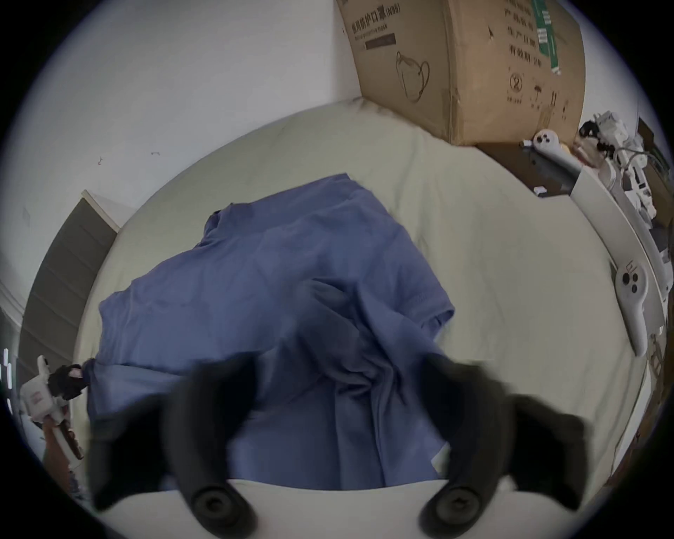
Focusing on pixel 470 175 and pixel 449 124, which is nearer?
pixel 470 175

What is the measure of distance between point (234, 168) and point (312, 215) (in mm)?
310

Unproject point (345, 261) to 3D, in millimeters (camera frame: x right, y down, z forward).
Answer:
(9, -8, 198)

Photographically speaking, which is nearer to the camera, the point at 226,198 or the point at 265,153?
the point at 226,198

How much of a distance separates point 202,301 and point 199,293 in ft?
0.054

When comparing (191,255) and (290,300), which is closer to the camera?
(290,300)

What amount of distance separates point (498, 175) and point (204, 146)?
3.213ft

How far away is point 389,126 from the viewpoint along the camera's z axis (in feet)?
1.136

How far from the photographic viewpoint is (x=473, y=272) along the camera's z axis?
0.144m

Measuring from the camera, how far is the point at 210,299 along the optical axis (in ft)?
0.710

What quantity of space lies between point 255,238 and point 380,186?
0.171 meters

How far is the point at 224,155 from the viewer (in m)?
0.515

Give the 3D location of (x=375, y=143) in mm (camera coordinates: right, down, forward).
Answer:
(68, -223, 301)

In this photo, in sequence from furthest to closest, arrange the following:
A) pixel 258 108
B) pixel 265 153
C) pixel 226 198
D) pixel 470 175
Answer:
pixel 258 108 → pixel 265 153 → pixel 226 198 → pixel 470 175

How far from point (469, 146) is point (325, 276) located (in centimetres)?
33.9

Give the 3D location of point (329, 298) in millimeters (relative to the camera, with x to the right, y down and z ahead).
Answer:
(-7, 25, 175)

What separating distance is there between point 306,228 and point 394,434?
0.734 feet

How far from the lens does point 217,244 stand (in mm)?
258

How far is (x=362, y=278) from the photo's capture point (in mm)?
184

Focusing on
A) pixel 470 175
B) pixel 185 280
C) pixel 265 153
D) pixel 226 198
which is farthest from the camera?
pixel 265 153

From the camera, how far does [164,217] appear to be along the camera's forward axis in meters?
0.386

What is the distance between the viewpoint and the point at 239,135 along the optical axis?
0.635m

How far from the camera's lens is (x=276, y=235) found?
237mm
